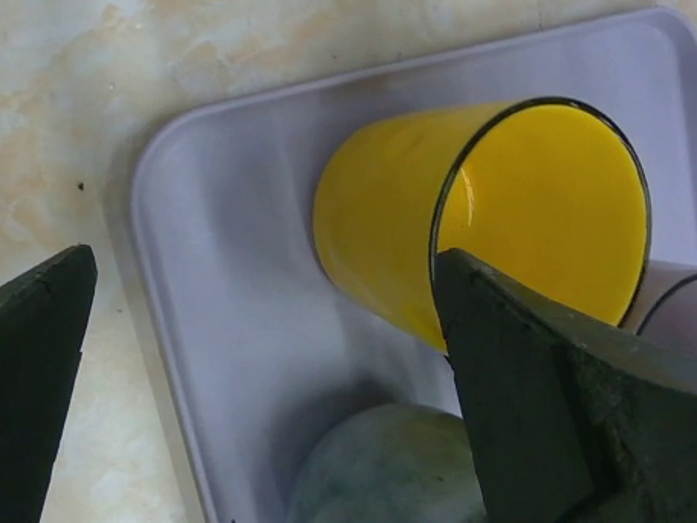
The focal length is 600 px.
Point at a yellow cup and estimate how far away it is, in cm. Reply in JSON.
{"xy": [534, 185], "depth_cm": 22.2}
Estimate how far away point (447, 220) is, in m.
0.255
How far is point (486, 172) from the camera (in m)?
0.241
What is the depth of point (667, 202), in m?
0.321
